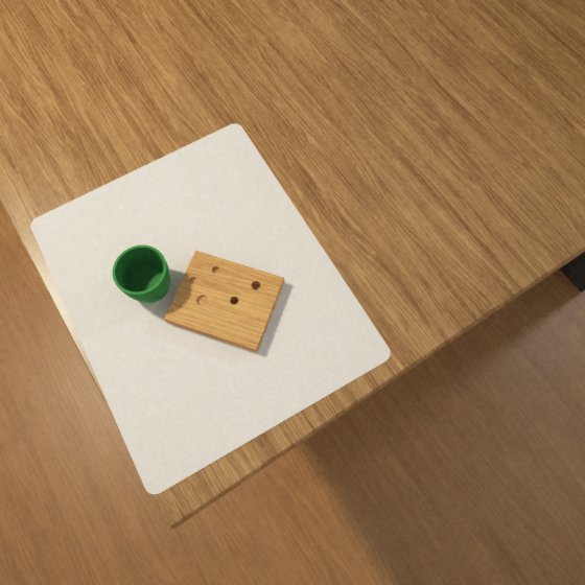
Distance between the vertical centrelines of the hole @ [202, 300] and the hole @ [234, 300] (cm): 4.0 centimeters
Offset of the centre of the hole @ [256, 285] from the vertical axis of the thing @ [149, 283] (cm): 13.8 centimeters
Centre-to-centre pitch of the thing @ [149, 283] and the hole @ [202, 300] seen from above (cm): 7.6 centimeters
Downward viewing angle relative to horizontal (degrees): 68 deg
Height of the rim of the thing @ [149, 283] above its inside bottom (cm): 4.1 centimeters
